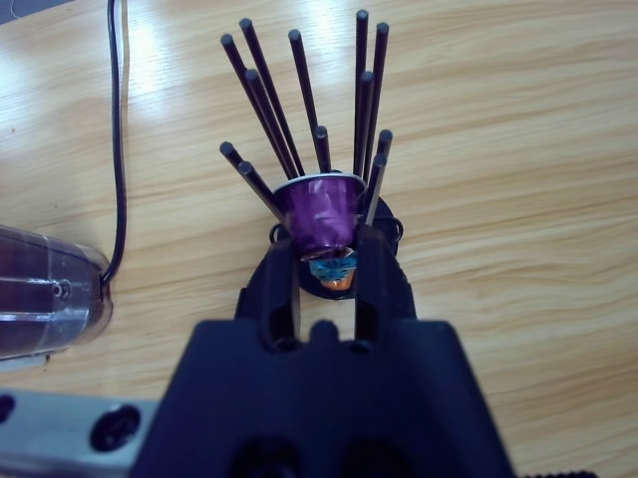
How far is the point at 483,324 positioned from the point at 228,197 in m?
0.261

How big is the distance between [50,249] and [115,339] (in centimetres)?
9.5

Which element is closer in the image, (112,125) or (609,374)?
(609,374)

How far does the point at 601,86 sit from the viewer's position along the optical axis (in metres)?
0.288

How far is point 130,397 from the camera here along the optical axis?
0.853 ft

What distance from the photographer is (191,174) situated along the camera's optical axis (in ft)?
0.964

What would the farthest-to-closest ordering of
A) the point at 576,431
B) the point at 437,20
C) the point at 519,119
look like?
the point at 437,20 → the point at 519,119 → the point at 576,431

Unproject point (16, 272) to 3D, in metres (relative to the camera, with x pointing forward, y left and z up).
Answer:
(0.193, 0.208, -0.013)

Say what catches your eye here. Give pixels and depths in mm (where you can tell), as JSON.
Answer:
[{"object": "purple capsule", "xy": [321, 212]}, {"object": "black cable", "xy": [117, 149]}, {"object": "capsule rack", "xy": [385, 219], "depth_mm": 267}]

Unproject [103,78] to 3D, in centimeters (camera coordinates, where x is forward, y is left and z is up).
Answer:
(31.7, 24.4, 19.1)

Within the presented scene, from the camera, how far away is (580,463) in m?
0.236

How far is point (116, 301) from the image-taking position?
27.6 cm

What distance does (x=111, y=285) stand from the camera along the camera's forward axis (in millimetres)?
279

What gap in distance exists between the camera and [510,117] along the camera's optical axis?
28.8cm

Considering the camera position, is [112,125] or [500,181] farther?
[112,125]

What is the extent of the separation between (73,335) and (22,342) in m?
0.043

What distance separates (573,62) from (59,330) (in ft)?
1.745

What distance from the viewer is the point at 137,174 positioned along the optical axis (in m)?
0.297
